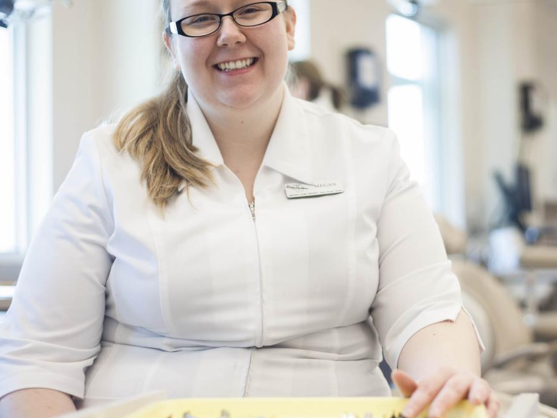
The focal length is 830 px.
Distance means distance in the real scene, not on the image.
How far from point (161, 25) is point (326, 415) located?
0.86 meters

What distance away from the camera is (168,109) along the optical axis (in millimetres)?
1349

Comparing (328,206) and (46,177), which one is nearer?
(328,206)

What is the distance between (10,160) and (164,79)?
1.79 meters

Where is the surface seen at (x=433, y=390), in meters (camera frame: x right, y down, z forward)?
(0.15, 0.17, 0.78)

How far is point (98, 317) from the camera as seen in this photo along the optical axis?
122cm

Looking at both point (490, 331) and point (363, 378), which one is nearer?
point (363, 378)

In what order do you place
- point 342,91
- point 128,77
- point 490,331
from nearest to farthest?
point 490,331, point 128,77, point 342,91

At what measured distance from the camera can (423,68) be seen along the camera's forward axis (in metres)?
6.17

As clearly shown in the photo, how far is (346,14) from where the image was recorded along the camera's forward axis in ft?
16.7

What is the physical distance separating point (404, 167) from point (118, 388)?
55 centimetres

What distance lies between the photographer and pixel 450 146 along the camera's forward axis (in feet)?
20.7

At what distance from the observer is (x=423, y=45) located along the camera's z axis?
20.2 feet

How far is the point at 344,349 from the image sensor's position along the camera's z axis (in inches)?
48.8

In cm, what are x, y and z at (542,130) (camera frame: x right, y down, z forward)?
(230, -68, 705)

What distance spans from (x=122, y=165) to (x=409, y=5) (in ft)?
7.73

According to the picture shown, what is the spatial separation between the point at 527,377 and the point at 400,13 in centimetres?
351

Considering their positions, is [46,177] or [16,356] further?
[46,177]

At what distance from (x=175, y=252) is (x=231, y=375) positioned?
188mm

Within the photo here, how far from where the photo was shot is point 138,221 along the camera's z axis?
119cm

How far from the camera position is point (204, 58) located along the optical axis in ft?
4.02

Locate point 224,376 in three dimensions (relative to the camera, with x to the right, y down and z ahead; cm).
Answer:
(-7, 23, 116)

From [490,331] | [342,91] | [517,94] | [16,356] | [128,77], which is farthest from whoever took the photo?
[517,94]
